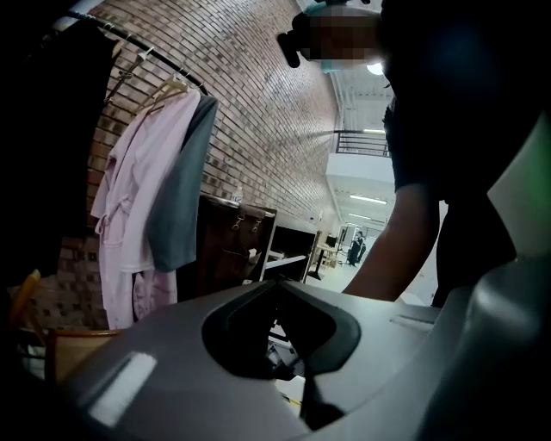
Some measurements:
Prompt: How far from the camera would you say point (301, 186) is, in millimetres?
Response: 2006 millimetres.

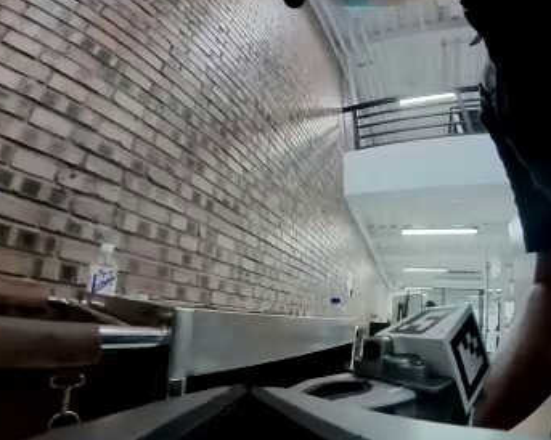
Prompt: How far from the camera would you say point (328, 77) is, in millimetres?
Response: 3083 millimetres.

